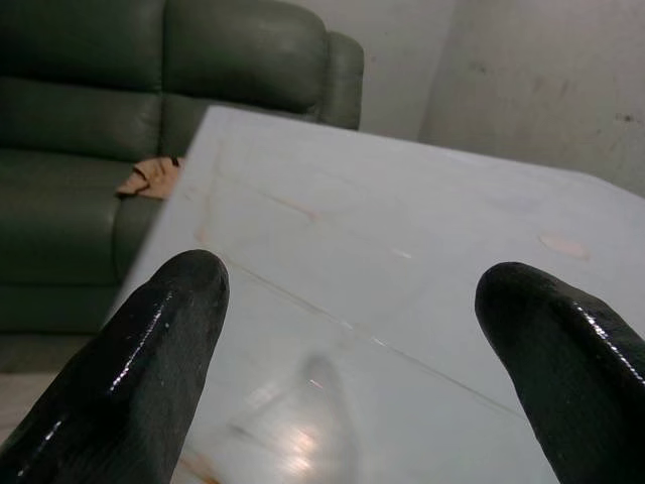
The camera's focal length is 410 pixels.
nearer the camera? point (176, 370) or point (382, 327) point (176, 370)
What distance is point (286, 354) from the camera at? 207 millimetres
please estimate depth for point (436, 449) 174 millimetres
Can you tell me whether point (182, 242) or point (66, 282) is closer to the camera? point (182, 242)
How far is point (172, 215) from me, looking through this camera? 315 millimetres
Can you estimate how far point (172, 215) is from point (286, 354)? 165 millimetres
